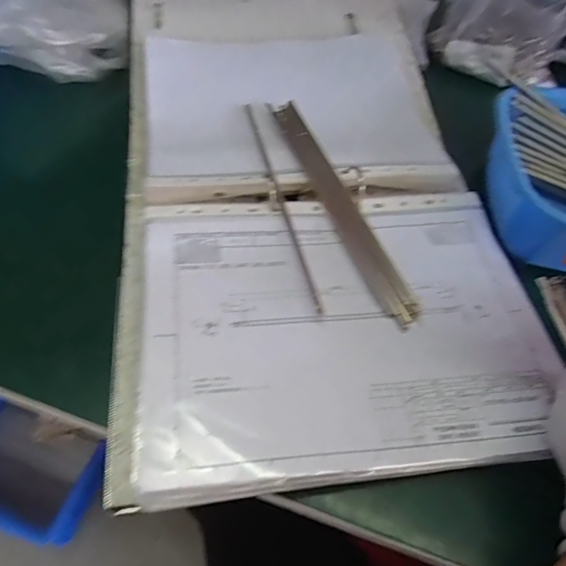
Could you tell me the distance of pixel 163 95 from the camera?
54.2 cm

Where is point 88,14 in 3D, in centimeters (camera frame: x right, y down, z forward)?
(-22.4, -30.9, 50.2)

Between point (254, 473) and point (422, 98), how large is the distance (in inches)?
18.17

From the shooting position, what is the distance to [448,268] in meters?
0.373

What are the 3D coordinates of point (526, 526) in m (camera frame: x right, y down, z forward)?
(0.150, 0.151, 0.277)

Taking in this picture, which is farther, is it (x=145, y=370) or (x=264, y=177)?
(x=264, y=177)

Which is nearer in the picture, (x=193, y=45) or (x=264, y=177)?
(x=264, y=177)

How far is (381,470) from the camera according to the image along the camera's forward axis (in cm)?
28.1

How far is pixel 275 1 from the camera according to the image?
582mm

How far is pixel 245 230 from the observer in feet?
1.230

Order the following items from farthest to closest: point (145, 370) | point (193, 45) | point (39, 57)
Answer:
point (193, 45) > point (39, 57) > point (145, 370)

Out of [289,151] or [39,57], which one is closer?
[289,151]

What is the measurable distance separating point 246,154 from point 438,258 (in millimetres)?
214

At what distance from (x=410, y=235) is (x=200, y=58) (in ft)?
1.153

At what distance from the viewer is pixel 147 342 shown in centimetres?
30.8

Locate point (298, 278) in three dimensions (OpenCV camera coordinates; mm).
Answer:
(12, -3, 345)

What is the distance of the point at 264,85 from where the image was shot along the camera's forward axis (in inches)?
21.93

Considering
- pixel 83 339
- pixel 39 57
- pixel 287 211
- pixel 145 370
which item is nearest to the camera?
pixel 145 370

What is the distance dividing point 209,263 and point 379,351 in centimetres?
15.0

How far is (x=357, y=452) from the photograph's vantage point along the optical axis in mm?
280

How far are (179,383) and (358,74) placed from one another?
0.417 m

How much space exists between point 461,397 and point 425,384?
0.082ft

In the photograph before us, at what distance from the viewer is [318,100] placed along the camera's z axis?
0.538m
